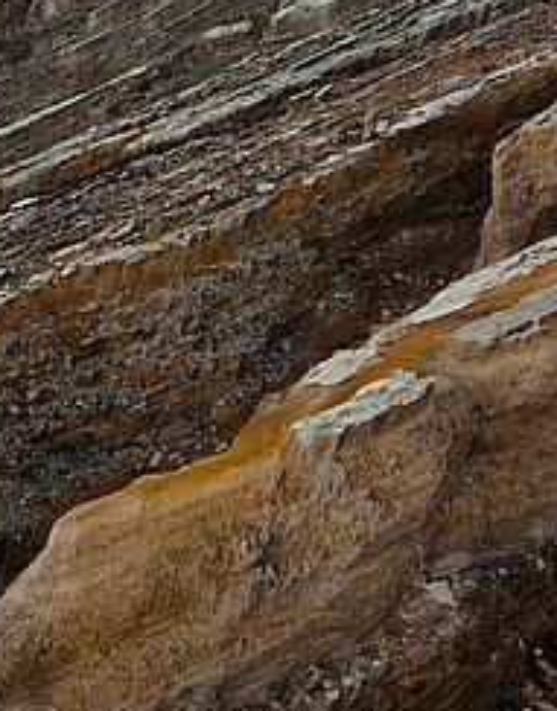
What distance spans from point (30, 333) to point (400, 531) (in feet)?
24.4

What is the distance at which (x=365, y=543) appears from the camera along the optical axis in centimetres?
718

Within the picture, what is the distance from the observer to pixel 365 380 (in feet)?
27.2

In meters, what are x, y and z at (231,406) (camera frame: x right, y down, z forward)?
(-0.56, 0.55, 12.48)

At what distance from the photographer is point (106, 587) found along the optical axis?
7407mm

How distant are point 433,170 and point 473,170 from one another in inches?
22.9

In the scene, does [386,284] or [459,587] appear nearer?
[459,587]

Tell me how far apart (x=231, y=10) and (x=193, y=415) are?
773 inches

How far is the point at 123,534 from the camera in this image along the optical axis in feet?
25.2

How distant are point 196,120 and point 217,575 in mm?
12299

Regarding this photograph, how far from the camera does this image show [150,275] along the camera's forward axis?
1346 centimetres

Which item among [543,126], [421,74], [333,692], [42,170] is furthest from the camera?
[42,170]

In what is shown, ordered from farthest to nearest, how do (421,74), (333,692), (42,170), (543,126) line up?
(42,170) > (421,74) > (543,126) > (333,692)

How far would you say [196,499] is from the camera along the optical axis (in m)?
7.73

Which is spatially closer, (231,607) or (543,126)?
(231,607)

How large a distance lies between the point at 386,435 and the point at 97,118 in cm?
1733

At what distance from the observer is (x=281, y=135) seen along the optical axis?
1588cm

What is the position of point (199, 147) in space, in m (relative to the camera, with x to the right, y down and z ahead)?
(-1.35, -3.57, 16.99)

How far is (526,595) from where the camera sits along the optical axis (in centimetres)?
729

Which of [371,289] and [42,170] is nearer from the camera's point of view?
[371,289]

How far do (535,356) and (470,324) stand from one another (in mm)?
815

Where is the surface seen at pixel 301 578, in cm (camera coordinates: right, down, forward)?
(15, 143, 717)

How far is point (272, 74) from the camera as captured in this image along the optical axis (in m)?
19.8
